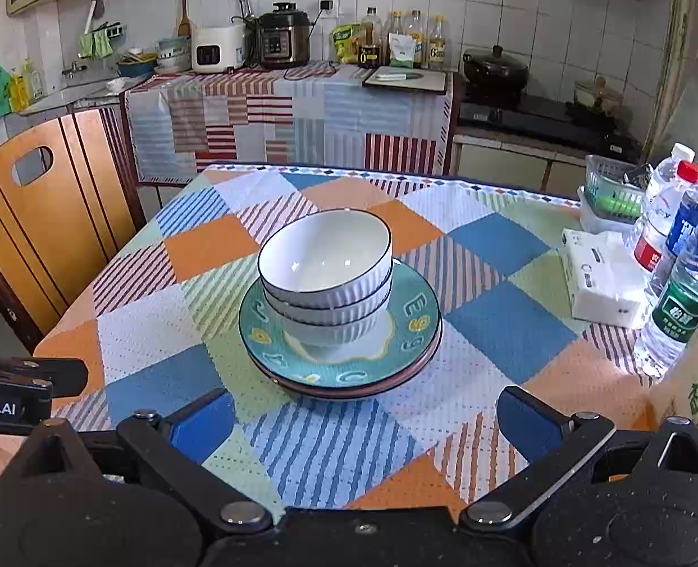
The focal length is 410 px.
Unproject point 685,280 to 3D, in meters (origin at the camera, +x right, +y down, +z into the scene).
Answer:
(0.329, -0.007, 0.313)

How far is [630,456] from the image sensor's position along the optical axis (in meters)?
0.072

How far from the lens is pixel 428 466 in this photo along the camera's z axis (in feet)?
1.062

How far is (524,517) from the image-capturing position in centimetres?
5.3

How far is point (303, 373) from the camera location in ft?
1.219

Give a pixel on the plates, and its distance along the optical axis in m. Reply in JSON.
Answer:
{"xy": [340, 357], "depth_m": 0.391}

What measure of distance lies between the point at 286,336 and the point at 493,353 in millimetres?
217

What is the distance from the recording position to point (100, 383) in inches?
15.25

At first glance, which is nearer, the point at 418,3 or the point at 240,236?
the point at 240,236

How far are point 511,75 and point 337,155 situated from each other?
726 millimetres

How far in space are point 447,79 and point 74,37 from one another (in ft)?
6.776

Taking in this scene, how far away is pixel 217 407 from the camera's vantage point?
0.115 metres

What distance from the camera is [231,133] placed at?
1.503m

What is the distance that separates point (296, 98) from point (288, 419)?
1.278 metres

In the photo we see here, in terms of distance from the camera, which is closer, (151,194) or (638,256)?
(638,256)

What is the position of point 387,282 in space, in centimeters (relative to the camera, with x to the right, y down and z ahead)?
(3.2, -0.1, 35.4)

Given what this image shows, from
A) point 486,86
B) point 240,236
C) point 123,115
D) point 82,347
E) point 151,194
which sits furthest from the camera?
point 151,194

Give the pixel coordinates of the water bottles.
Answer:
[692, 267]

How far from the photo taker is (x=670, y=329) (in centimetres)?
33.7
